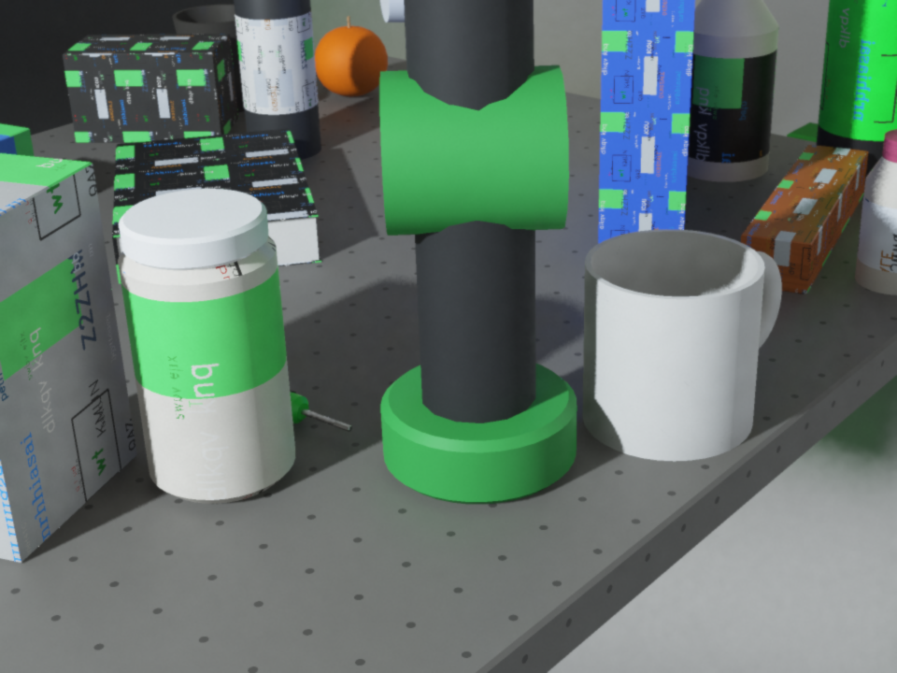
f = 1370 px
camera-to-box located at (x=150, y=87) distance: 114.4 cm.
the jar located at (x=207, y=343) distance to camera: 61.5 cm.
deeper of point (x=849, y=611) and the mug located at (x=675, y=346): Point (x=849, y=611).
point (x=679, y=58) depth (from camera): 82.7 cm.
estimated depth of point (x=470, y=498): 64.6 cm.
